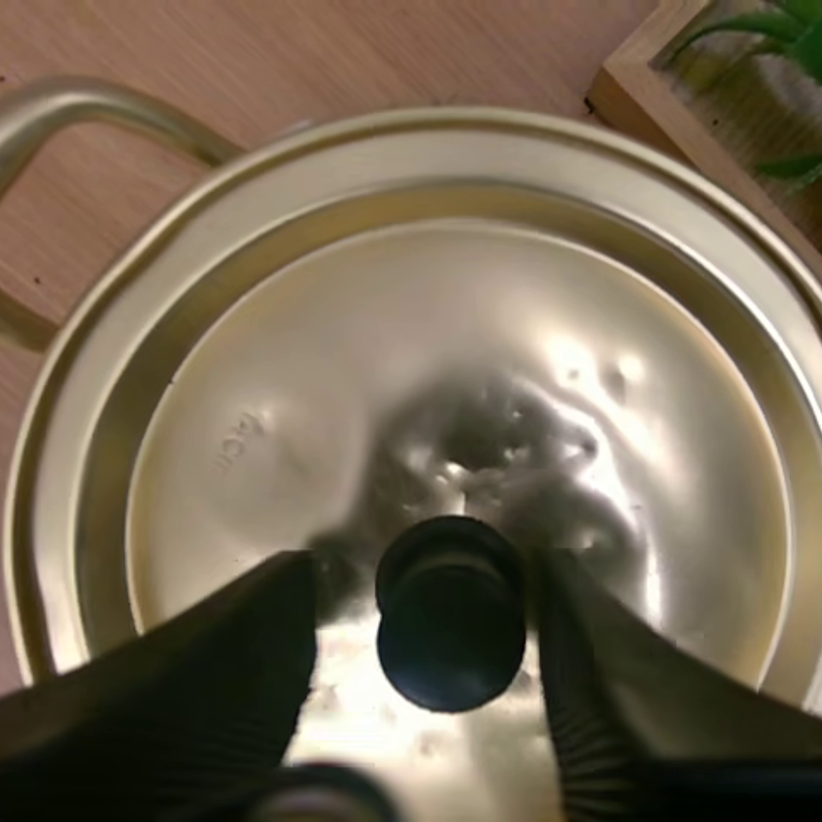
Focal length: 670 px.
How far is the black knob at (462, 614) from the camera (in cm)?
9.7
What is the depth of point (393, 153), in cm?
11.6
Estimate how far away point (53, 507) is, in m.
0.124
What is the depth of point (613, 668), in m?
0.073
